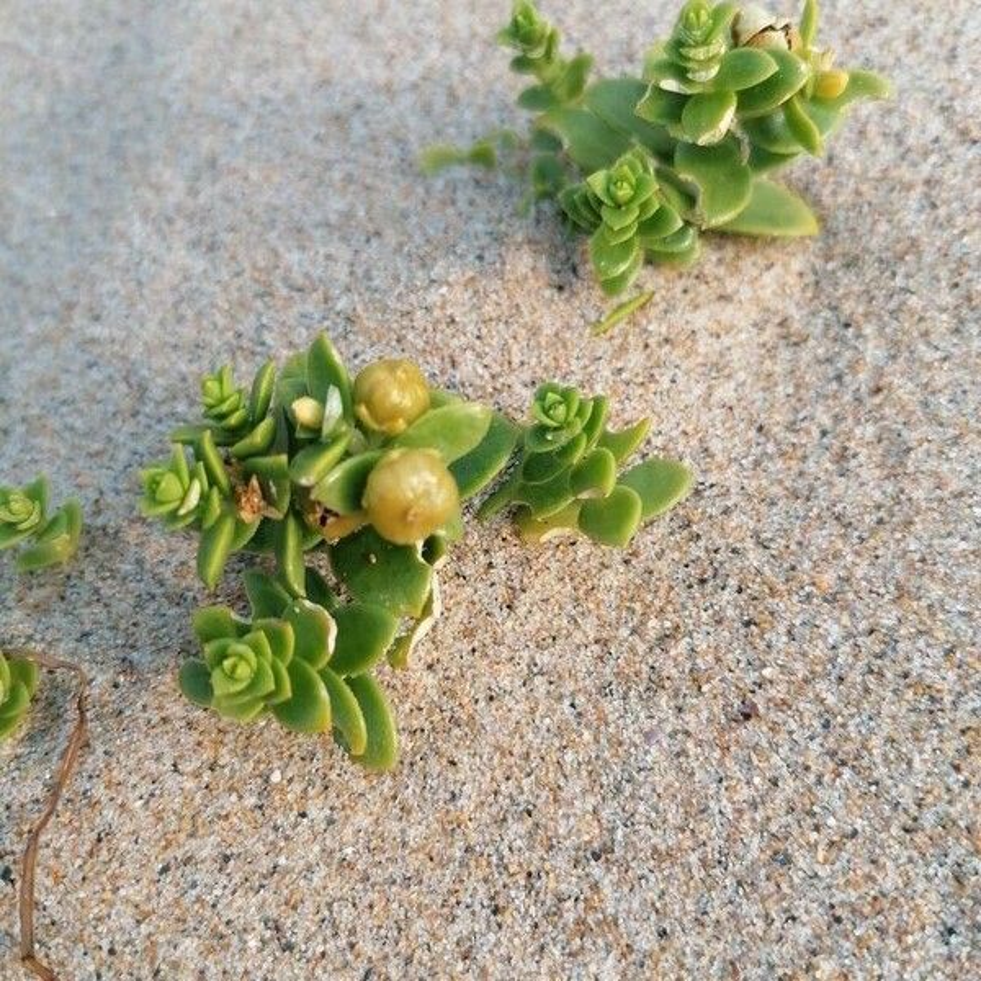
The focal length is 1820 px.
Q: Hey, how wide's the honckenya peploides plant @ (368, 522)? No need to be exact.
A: About 5 cm across.
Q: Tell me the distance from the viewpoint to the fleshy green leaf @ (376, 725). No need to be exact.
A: 17 cm, roughly.
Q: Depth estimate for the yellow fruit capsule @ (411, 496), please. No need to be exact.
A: Estimated at 16 cm.
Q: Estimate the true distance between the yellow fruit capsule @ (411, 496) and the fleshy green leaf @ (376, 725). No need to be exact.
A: 2 cm
